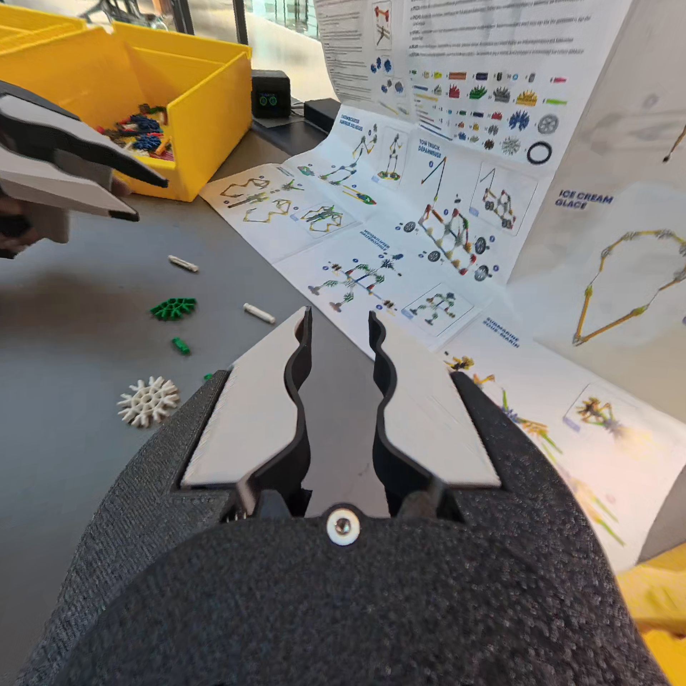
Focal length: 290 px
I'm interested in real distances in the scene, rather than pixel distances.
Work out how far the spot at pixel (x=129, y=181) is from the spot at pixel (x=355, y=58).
Straight line: 30.8 cm.

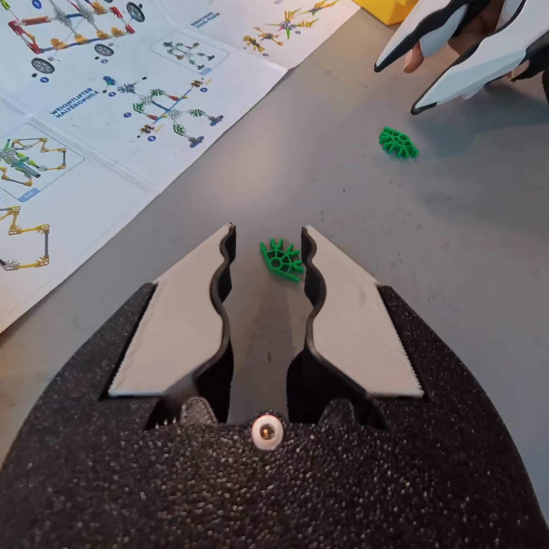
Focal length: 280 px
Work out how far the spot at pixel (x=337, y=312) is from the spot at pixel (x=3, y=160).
Straight line: 27.6 cm.

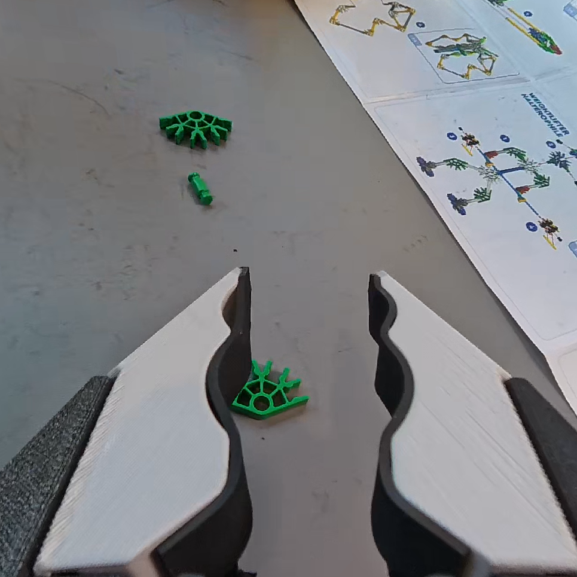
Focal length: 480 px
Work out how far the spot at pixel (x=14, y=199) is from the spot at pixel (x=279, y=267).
Straight line: 12.3 cm.

